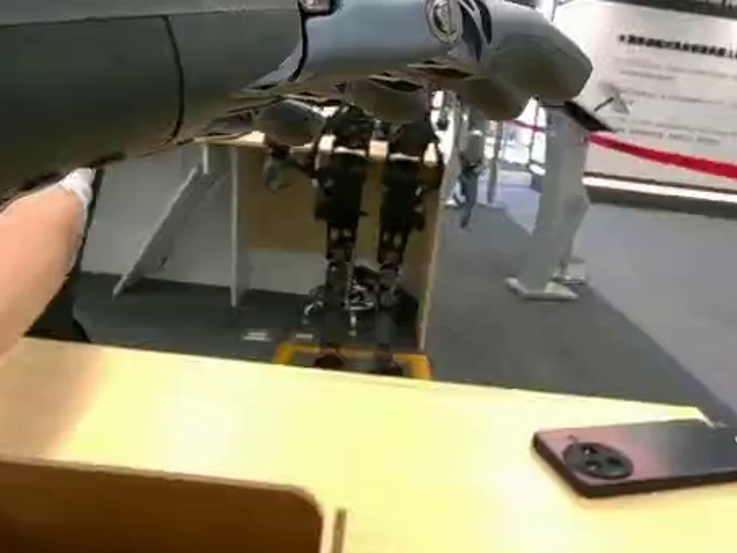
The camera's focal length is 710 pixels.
Comparing the point at (396, 209) with the point at (205, 259), the object at greater depth is the point at (205, 259).
The range from the camera to the point at (205, 269) is 9.5 ft.
The distance from the camera to the point at (555, 209) is 10.9 ft.
Going straight from the point at (205, 269) to the point at (396, 209) covers 3.5 ft.
